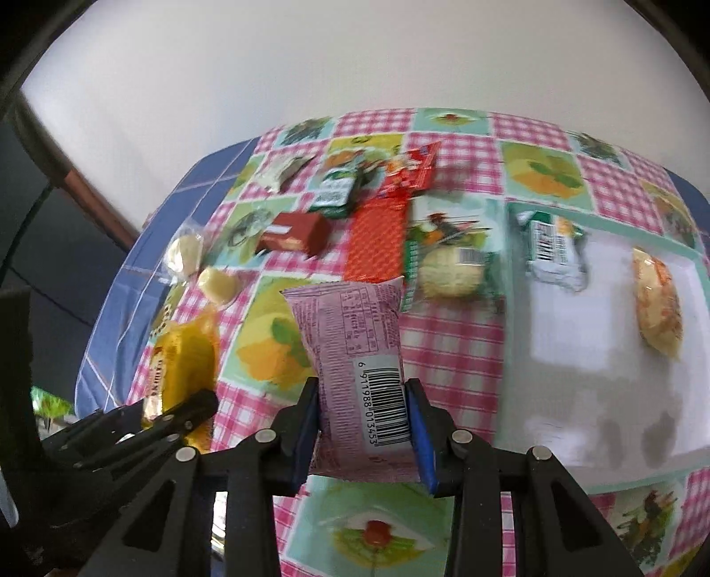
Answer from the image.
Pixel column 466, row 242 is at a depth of twenty-four centimetres.
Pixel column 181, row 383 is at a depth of thirteen centimetres.
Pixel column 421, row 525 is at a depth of fourteen centimetres.
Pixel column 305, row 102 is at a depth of forty centimetres.
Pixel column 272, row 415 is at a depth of twenty-one centimetres.
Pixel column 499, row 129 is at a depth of twenty-nine centimetres.
